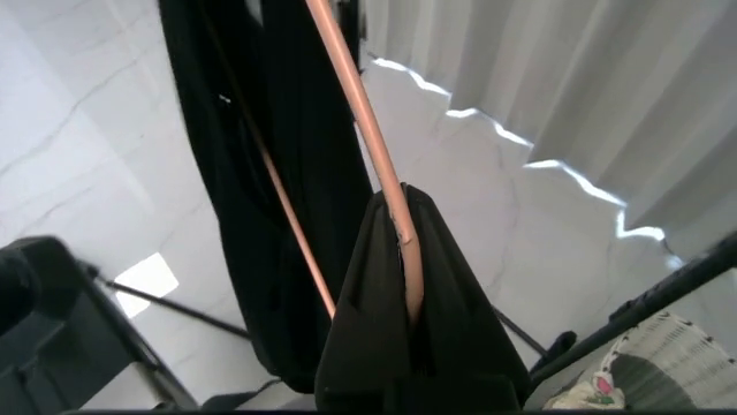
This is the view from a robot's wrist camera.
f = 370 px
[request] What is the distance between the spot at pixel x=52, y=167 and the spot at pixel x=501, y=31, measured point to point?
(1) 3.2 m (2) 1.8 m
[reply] (2) 1.8 m
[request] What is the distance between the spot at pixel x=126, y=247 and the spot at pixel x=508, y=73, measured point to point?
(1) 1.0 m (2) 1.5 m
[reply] (2) 1.5 m
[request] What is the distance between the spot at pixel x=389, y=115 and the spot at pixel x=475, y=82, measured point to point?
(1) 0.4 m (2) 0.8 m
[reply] (1) 0.4 m
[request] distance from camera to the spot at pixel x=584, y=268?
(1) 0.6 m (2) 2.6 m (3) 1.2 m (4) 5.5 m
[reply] (3) 1.2 m
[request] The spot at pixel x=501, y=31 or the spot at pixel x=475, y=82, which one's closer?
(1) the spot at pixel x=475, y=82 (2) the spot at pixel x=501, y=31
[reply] (2) the spot at pixel x=501, y=31
